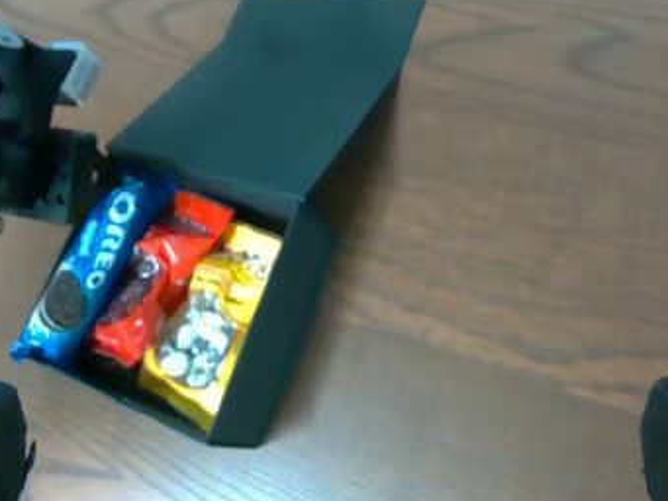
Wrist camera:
Tool tip moves 20 cm along its heading. Still short of the small packet at (189, 363) afterwards? Answer yes or no.
Yes.
Relative to my gripper, is the small packet at (189, 363) on the left or the right?
left
